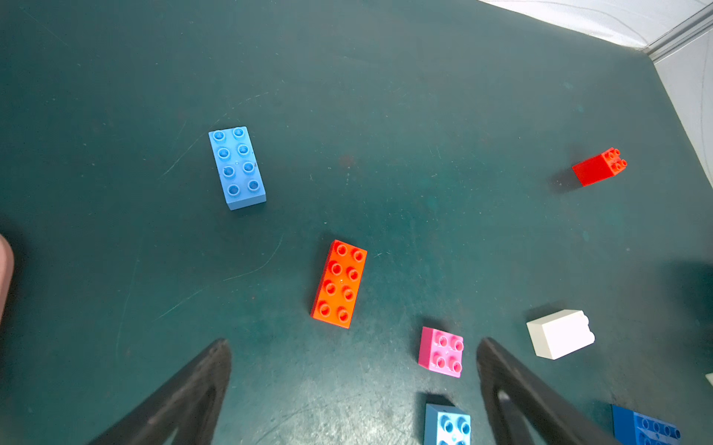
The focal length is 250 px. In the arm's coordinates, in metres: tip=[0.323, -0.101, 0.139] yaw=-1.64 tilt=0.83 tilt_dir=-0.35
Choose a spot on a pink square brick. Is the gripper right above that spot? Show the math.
Pink square brick: at (442, 345)
Where the gripper would land: (310, 329)
Gap right in the image ~ 0.111 m
Gap up in the image ~ -0.014 m
Image right, in the arm's axes = (cos(yaw), sin(yaw)) = (cos(-1.64), sin(-1.64)) = (-0.069, -0.998)
Image up, in the arm's axes = (-sin(yaw), cos(yaw)) = (0.998, -0.069)
Move = gap right * image right + gap up * image up = 0.111 * (-0.069, -0.998) + (-0.014) * (0.998, -0.069) = (-0.022, -0.110) m
New position = tip + move = (0.323, -0.101) + (-0.022, -0.110) = (0.301, -0.211) m
Length of the move = sqrt((-0.022)**2 + (-0.110)**2) = 0.112 m
Lined up (within 0.02 m)? 0.112 >= 0.02, so no
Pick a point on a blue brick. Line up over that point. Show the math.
Blue brick: at (238, 172)
Where the gripper would land: (310, 329)
Gap right in the image ~ -0.068 m
Gap up in the image ~ 0.120 m
Image right, in the arm's axes = (cos(yaw), sin(yaw)) = (cos(-1.64), sin(-1.64)) = (-0.069, -0.998)
Image up, in the arm's axes = (-sin(yaw), cos(yaw)) = (0.998, -0.069)
Move = gap right * image right + gap up * image up = -0.068 * (-0.069, -0.998) + 0.120 * (0.998, -0.069) = (0.124, 0.060) m
New position = tip + move = (0.323, -0.101) + (0.124, 0.060) = (0.447, -0.041) m
Length of the move = sqrt(0.124**2 + 0.060**2) = 0.138 m
Already lined up (within 0.02 m)? 0.138 >= 0.02, so no
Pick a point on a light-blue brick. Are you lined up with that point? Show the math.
Light-blue brick: at (446, 428)
Where the gripper would land: (310, 329)
Gap right in the image ~ 0.111 m
Gap up in the image ~ -0.072 m
Image right, in the arm's axes = (cos(yaw), sin(yaw)) = (cos(-1.64), sin(-1.64)) = (-0.069, -0.998)
Image up, in the arm's axes = (-sin(yaw), cos(yaw)) = (0.998, -0.069)
Move = gap right * image right + gap up * image up = 0.111 * (-0.069, -0.998) + (-0.072) * (0.998, -0.069) = (-0.080, -0.106) m
New position = tip + move = (0.323, -0.101) + (-0.080, -0.106) = (0.243, -0.207) m
Length of the move = sqrt((-0.080)**2 + (-0.106)**2) = 0.133 m
Lined up (within 0.02 m)? 0.133 >= 0.02, so no
